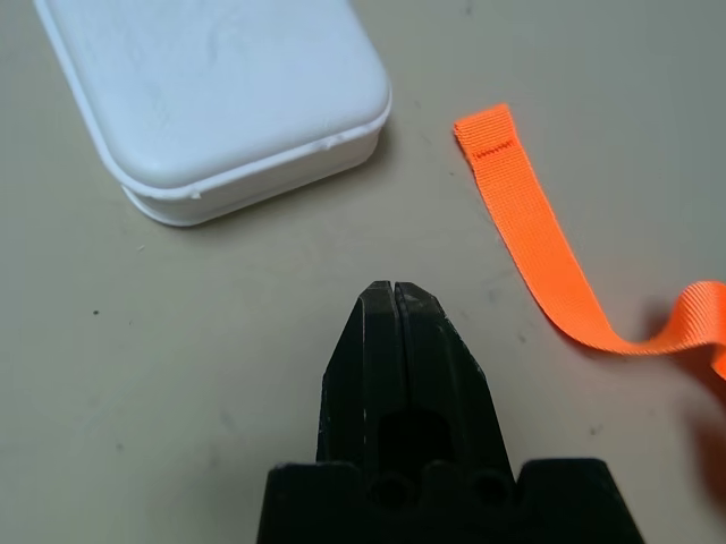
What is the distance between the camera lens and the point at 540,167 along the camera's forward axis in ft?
0.55

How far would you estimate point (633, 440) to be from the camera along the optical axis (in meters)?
0.14

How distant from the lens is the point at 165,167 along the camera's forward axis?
0.12 meters

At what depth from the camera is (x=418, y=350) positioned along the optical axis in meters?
0.09

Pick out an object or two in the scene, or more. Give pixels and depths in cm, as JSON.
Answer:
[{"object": "loose orange webbing strap", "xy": [533, 248], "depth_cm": 15.9}]

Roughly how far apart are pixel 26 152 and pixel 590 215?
0.611ft

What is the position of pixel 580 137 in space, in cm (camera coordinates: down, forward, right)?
(-5.2, 17.3, 8.8)

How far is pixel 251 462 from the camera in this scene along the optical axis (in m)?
0.12

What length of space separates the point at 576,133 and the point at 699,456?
0.12 meters

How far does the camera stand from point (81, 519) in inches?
4.24

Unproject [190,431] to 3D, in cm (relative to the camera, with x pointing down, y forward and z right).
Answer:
(4.3, 11.8, -4.4)

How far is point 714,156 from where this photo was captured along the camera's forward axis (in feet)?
0.61

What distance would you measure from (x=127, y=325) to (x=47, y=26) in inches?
3.57

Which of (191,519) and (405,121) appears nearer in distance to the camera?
(191,519)

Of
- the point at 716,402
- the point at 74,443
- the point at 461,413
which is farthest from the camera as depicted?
the point at 716,402

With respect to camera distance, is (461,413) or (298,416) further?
(298,416)

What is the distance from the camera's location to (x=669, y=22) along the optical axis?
202 millimetres
